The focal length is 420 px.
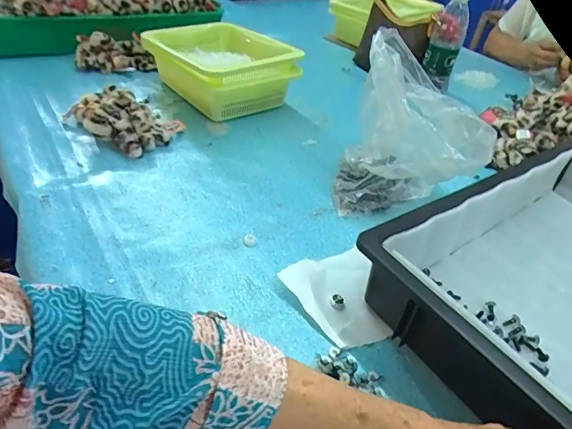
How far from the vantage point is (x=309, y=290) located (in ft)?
1.504

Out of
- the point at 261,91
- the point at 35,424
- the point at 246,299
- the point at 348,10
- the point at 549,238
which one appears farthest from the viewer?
the point at 348,10

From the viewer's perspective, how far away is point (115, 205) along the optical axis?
1.742ft

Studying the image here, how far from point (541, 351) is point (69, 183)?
22.72 inches

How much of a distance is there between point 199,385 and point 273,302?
24.9 cm

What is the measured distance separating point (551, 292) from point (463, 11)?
551 mm

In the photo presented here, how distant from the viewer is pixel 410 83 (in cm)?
58.2

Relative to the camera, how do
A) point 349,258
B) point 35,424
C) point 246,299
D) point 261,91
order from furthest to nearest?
1. point 261,91
2. point 349,258
3. point 246,299
4. point 35,424

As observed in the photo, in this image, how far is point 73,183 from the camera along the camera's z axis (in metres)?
0.542

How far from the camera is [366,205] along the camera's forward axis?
587 millimetres

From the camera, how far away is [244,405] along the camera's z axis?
0.213m

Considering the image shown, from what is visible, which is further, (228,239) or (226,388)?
(228,239)

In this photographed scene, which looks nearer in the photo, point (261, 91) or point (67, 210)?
point (67, 210)

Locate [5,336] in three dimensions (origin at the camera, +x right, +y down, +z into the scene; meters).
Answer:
(-0.119, 0.052, 0.178)

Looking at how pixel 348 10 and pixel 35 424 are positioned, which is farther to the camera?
pixel 348 10

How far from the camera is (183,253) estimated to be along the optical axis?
1.610 ft

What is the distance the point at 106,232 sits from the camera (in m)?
0.488

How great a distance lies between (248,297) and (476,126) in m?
0.351

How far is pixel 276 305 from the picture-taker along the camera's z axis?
452mm

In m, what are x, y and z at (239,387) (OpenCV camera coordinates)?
(-0.023, 0.087, 0.212)

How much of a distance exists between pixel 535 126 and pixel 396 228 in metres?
0.489

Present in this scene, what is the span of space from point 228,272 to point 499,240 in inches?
13.78

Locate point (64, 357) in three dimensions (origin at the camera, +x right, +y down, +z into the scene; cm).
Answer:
(-10.1, 6.5, 19.2)
